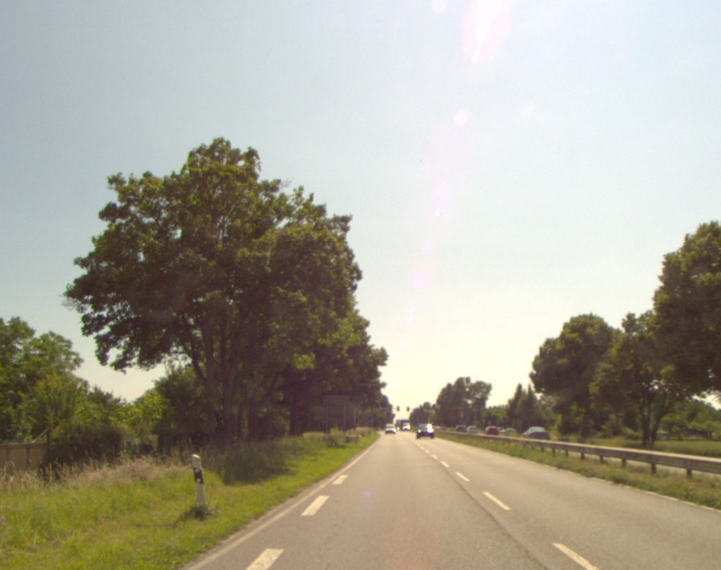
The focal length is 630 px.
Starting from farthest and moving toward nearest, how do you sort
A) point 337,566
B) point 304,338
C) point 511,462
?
1. point 304,338
2. point 511,462
3. point 337,566

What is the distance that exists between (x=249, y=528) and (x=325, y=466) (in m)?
14.1

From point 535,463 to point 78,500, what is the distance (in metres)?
17.7

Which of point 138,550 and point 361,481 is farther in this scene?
point 361,481

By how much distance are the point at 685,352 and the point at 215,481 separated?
28843 mm

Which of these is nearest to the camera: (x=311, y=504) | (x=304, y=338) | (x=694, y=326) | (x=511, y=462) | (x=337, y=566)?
(x=337, y=566)

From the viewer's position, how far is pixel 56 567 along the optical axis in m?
7.22

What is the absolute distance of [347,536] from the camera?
29.0 ft

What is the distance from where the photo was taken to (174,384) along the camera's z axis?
52883 mm

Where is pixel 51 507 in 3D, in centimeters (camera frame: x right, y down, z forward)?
(-505, 360, 999)

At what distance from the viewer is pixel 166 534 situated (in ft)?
30.4

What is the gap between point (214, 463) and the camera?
18.5m

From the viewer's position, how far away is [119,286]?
73.3ft

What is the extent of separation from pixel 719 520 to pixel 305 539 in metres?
6.71

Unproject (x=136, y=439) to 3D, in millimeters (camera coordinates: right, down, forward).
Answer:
(-12085, 8312, 33572)

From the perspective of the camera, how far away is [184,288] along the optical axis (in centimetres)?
2130

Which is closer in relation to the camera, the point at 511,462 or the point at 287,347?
the point at 511,462

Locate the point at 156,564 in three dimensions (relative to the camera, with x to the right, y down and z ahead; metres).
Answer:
(-2.46, 3.31, 7.11)

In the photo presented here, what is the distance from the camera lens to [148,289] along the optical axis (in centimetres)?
2362

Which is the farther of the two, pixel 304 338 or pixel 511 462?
pixel 304 338

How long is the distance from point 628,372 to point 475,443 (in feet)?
46.2

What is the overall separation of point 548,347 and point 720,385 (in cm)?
3665

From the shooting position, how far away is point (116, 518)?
10159 mm
